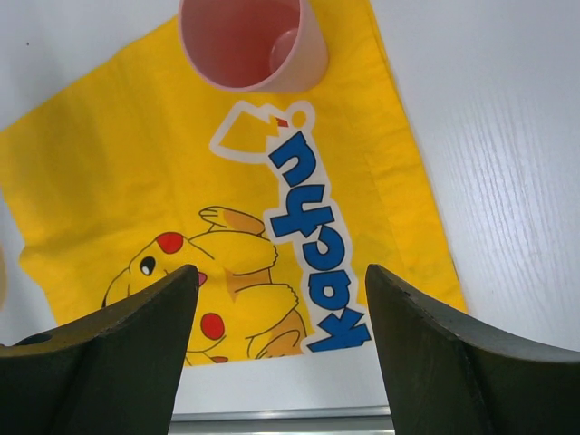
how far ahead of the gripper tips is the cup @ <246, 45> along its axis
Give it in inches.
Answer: 8.9 inches.
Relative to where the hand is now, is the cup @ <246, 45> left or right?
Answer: Left.
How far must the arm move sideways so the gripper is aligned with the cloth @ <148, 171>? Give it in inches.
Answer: 6.4 inches to the left.
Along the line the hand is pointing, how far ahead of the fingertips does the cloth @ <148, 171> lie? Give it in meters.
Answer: 0.231 meters.
